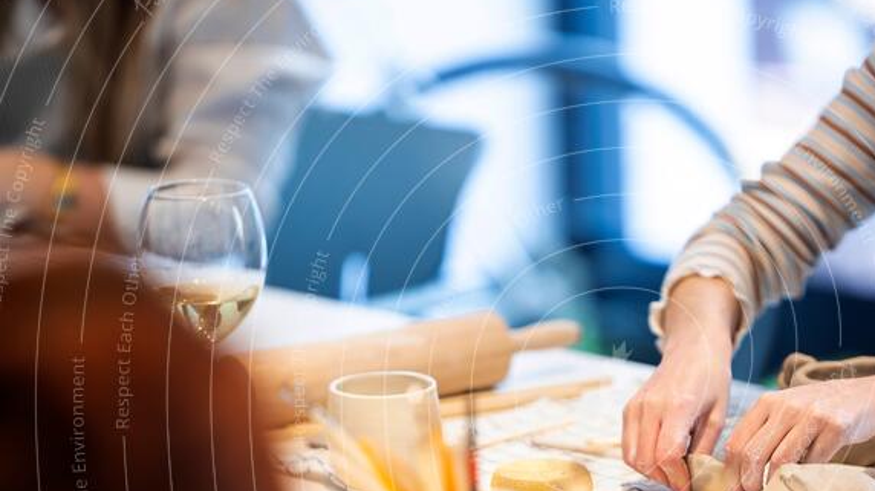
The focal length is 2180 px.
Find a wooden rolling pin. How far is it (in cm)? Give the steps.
Location: (403, 351)
Edges: (256, 381), (580, 329)
Size in the image = sqrt((580 - 256)^2 + (381 - 329)^2) = 328 px
Actual size ≈ 24.5 cm
Distance = focal length * actual size / size in the image = 2180 * 24.5 / 328 = 162.8 cm
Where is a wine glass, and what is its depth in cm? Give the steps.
Location: (204, 251)
Edges: (188, 181), (222, 338)
Size in the image = sqrt((222 - 188)^2 + (338 - 181)^2) = 161 px
Actual size ≈ 11.3 cm
Distance = focal length * actual size / size in the image = 2180 * 11.3 / 161 = 153.0 cm
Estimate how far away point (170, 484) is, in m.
1.42
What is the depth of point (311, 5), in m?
1.48
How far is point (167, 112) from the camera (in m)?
1.54
